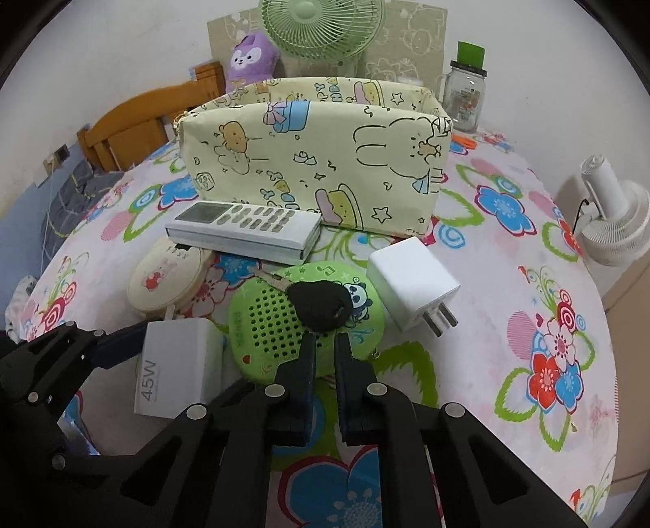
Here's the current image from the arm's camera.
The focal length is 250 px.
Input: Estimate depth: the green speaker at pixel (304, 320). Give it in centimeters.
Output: 13.2
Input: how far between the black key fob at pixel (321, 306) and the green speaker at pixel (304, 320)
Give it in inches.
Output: 0.5
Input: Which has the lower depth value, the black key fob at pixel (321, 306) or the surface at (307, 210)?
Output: black key fob at pixel (321, 306)
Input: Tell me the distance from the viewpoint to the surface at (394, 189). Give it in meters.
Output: 0.146
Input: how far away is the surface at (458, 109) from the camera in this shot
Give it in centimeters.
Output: 33.0
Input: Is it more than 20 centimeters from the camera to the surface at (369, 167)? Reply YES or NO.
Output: NO
